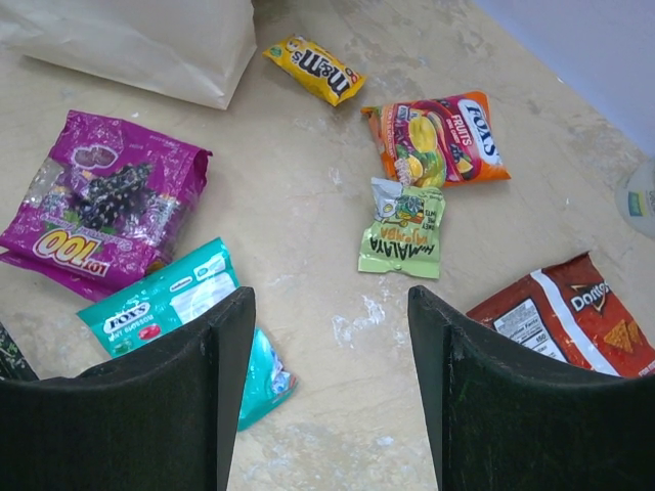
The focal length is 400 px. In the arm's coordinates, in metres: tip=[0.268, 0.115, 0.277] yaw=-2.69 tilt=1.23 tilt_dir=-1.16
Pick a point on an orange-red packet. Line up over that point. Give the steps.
Orange-red packet: at (435, 142)
Where the gripper would land: (307, 355)
Offset right in the image ≈ 0.137 m
Offset up in the image ≈ 0.228 m
Image right, in the arm's axes = (cos(yaw), sin(yaw)) = (cos(-2.69), sin(-2.69)) = (-0.900, -0.436)
Image up, in the arm's axes = (-sin(yaw), cos(yaw)) = (0.436, -0.900)
Move = offset right * image right + offset up * image up = 0.137 * (-0.900, -0.436) + 0.228 * (0.436, -0.900) = (-0.024, -0.265) m
Goal = tip + move = (0.268, 0.115) + (-0.024, -0.265) = (0.244, -0.150) m
Distance to move = sqrt((-0.024)^2 + (-0.265)^2) = 0.266 m
Lined up already (within 0.02 m)? 0.266 >= 0.02, so no
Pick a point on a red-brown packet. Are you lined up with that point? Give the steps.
Red-brown packet: at (560, 311)
Where the gripper would land: (307, 355)
Offset right in the image ≈ 0.267 m
Offset up in the image ≈ 0.044 m
Image right, in the arm's axes = (cos(yaw), sin(yaw)) = (cos(-2.69), sin(-2.69)) = (-0.900, -0.436)
Image up, in the arm's axes = (-sin(yaw), cos(yaw)) = (0.436, -0.900)
Move = offset right * image right + offset up * image up = 0.267 * (-0.900, -0.436) + 0.044 * (0.436, -0.900) = (-0.221, -0.156) m
Goal = tip + move = (0.268, 0.115) + (-0.221, -0.156) = (0.047, -0.041) m
Distance to move = sqrt((-0.221)^2 + (-0.156)^2) = 0.271 m
Lined up (within 0.02 m)? 0.271 >= 0.02, so no
